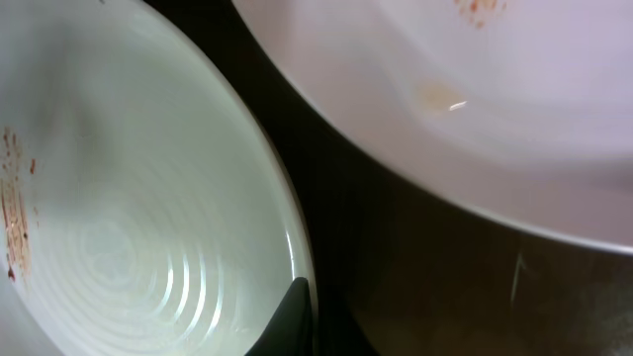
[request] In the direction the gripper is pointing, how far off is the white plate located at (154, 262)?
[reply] 3.0 centimetres.
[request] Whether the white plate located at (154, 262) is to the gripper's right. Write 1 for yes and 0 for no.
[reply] 0
